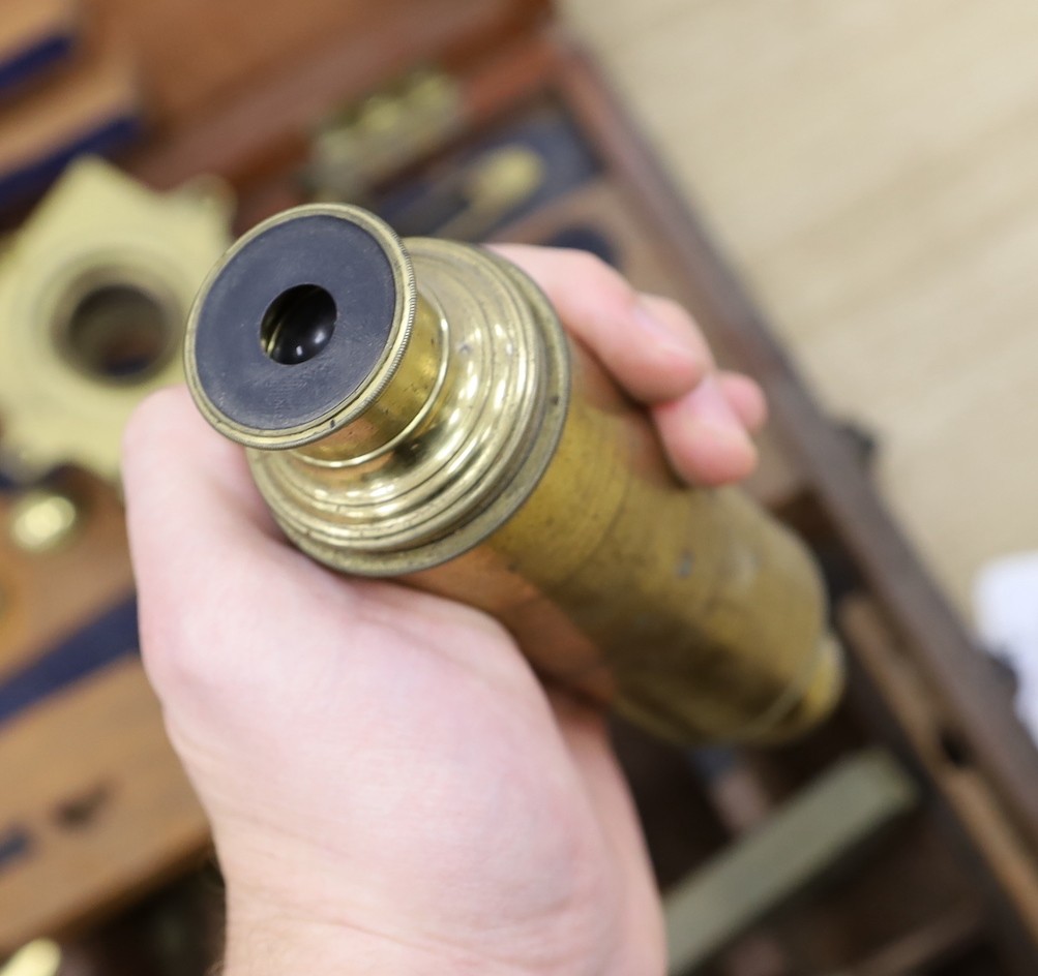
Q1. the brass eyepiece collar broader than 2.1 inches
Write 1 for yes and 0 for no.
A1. 0

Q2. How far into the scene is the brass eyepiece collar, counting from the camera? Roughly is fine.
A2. Approx. 10 inches

